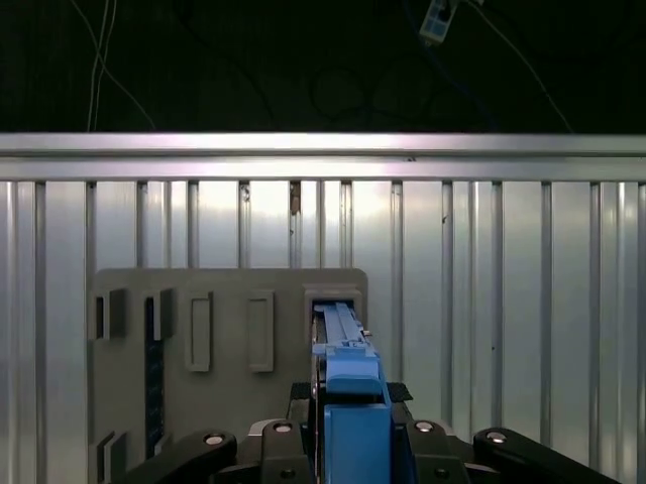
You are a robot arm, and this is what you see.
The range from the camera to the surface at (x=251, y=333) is 0.30 m.
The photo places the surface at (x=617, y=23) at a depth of 1.15 m.
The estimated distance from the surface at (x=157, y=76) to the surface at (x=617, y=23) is 1.34 m.
